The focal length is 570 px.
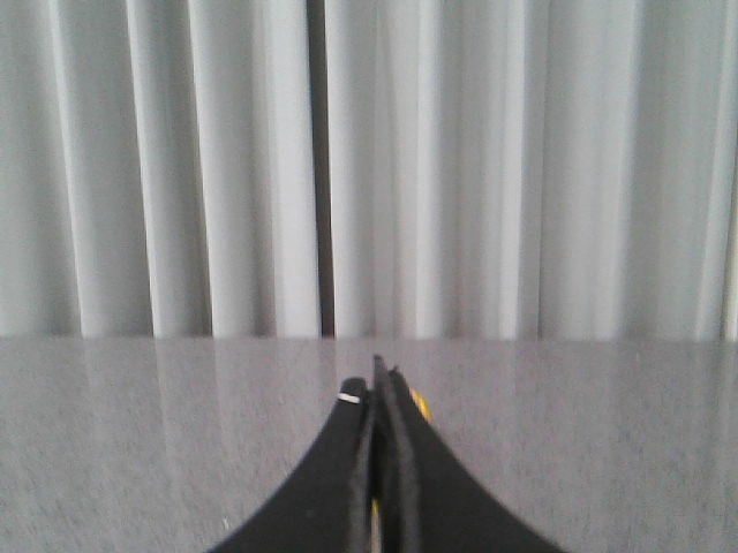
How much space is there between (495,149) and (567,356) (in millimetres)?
278

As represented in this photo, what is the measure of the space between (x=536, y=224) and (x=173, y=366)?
19.55 inches

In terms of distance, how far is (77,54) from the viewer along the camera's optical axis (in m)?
0.742

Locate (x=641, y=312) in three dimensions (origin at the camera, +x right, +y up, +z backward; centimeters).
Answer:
(37.7, -6.8, -78.0)

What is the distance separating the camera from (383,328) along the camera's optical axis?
0.809 m

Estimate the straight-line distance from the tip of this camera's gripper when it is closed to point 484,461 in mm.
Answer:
386

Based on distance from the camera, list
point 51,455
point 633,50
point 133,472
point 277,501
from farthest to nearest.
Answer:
point 633,50 → point 51,455 → point 133,472 → point 277,501

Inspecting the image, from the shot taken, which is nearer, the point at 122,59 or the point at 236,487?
the point at 236,487

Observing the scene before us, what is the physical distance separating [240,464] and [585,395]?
0.352 meters

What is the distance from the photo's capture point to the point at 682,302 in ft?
2.519

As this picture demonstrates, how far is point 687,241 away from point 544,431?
393 millimetres

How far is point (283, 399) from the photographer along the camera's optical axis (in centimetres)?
59.6

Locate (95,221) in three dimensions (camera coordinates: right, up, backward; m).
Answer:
(-0.373, 0.057, -0.789)

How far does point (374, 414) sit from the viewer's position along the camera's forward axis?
3.73 inches

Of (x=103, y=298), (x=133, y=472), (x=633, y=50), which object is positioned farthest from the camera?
(x=103, y=298)

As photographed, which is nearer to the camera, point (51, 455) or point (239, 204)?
point (51, 455)

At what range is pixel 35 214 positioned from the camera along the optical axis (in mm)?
807

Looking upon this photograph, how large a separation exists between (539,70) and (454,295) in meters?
0.305

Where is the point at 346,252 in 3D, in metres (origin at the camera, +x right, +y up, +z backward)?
(-0.026, 0.014, -0.774)

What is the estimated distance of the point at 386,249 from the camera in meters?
0.786

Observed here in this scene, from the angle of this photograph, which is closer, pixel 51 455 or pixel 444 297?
pixel 51 455

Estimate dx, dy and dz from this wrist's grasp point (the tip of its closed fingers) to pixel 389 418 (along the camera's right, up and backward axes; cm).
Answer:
(0.1, 0.7, 2.4)

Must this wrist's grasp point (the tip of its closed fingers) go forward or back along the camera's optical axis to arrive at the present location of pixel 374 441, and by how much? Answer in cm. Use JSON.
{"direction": "back", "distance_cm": 2.8}

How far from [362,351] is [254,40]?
435 millimetres

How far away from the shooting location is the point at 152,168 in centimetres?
76.7

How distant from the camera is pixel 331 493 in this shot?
0.073m

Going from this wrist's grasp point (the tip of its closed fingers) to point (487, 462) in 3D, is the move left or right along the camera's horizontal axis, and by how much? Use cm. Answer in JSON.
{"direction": "right", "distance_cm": 9.6}
